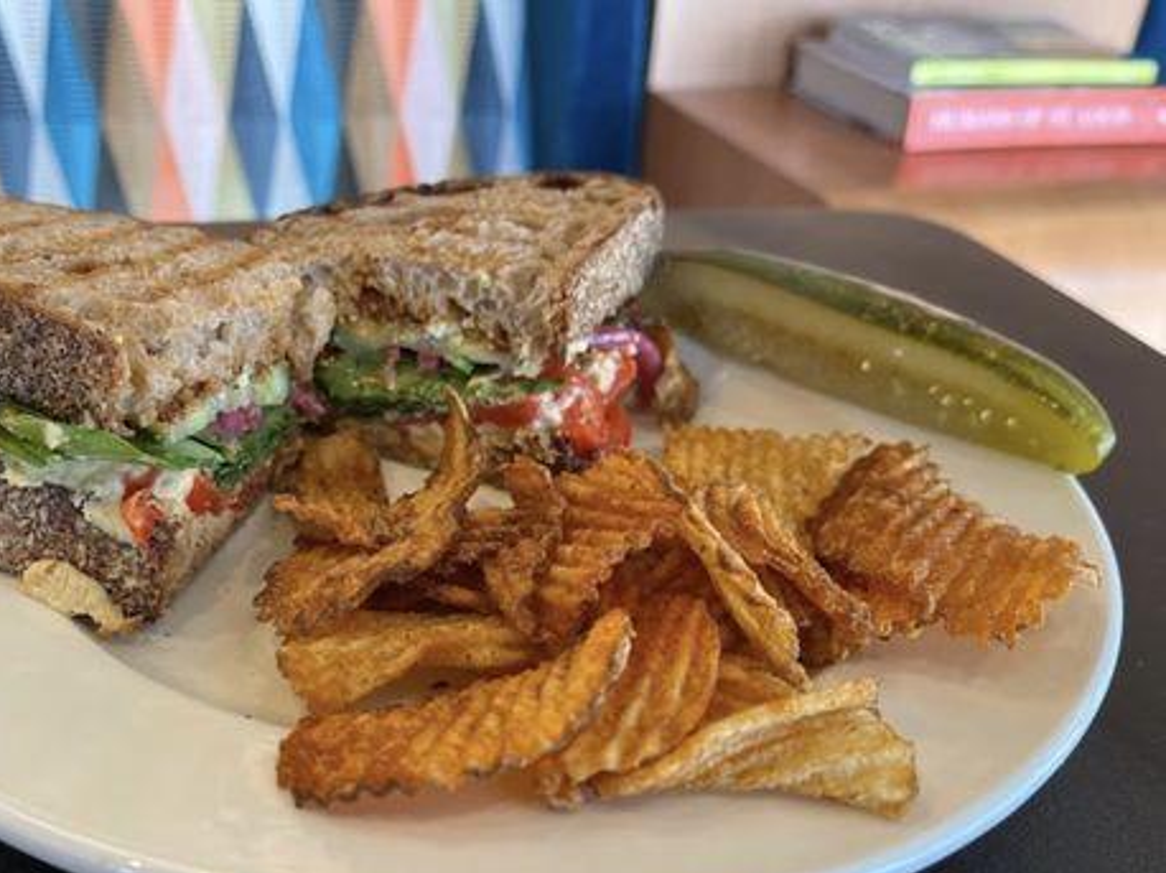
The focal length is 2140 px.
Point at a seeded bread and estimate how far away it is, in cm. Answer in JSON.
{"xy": [42, 296], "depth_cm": 45.7}
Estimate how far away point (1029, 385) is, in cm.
51.3
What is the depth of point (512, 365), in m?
0.540
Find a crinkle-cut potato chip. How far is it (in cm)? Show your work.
Location: (456, 726)
Edge pixels: (281, 785), (622, 668)
Span in pixels = sqrt((622 - 281)^2 + (785 - 668)^2) = 361 px
Physical span: about 6.2 cm
Depth = focal length * physical span / span in pixels = 2140 * 6.2 / 361 = 36.8 cm
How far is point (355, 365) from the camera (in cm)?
55.0
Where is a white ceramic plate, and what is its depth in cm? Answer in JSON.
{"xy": [413, 864], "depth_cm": 36.2}
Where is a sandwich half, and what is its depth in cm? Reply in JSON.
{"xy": [31, 388], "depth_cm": 45.5}
